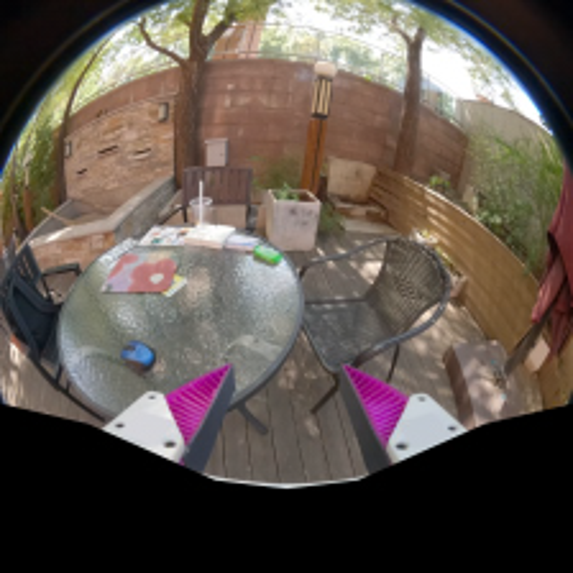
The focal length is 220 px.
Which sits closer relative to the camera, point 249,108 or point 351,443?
point 351,443

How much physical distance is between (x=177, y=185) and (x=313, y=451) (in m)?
3.583

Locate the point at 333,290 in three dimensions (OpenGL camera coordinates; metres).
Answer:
(0.382, -0.037, -1.799)

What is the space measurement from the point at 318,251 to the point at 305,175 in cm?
88.6

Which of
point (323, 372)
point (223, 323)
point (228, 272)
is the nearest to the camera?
point (223, 323)

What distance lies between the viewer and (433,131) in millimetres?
2859

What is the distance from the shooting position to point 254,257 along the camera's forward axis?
2.342 ft

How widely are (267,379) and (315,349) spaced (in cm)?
45.5

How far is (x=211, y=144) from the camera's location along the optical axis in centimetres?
272.5

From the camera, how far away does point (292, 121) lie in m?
2.785

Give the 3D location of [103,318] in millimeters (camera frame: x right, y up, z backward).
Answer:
(-484, -86, -434)

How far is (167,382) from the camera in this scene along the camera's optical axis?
356 millimetres

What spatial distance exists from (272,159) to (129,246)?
10.235ft

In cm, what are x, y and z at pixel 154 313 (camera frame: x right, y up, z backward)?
(-32.6, -6.8, -48.2)

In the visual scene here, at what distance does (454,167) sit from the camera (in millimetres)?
3360

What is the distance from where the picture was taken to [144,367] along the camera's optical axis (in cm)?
35.5

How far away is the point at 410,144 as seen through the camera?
2.521m

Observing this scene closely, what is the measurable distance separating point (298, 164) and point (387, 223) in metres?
1.702

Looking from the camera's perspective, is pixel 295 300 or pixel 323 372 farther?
pixel 323 372

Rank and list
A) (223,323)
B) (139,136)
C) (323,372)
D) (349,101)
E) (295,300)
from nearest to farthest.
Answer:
(223,323) < (295,300) < (323,372) < (139,136) < (349,101)

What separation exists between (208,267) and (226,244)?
0.427ft

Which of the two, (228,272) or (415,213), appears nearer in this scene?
(228,272)

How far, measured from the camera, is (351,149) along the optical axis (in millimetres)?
3169
